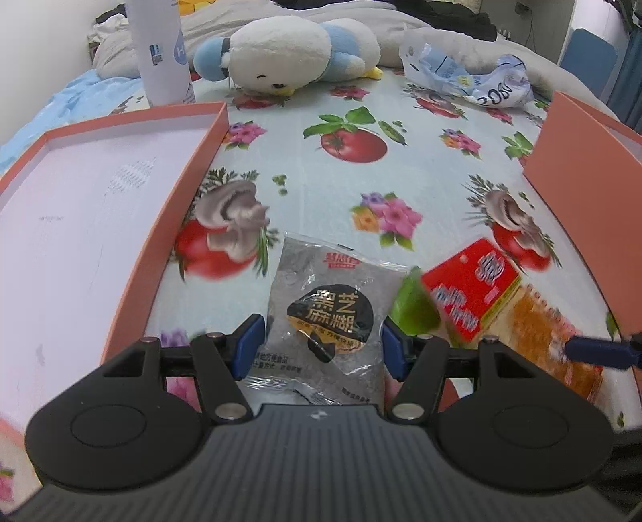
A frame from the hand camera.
**Please report the distance between the lens and pixel (507,182). Answer in cm. Return JSON.**
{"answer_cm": 28.3}

**Point to a crumpled plastic bag, then give the depth in cm. Return JSON.**
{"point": [470, 76], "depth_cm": 42.5}

**From this vantage point, how far off is the white bottle? Answer in cm. Return JSON.**
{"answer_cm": 23.4}

**Compute the depth of pixel (68,225) in camera coordinates. Answer in cm. Return JSON.**
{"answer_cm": 20.8}

**Where in the image can you see the grey sesame-paste packet? Return JSON.**
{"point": [325, 317]}

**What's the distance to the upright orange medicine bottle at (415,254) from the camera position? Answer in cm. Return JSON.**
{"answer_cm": null}

**Locate the plush penguin and estimate the distance from the camera (cm). Return JSON.**
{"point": [289, 52], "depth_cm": 29.4}

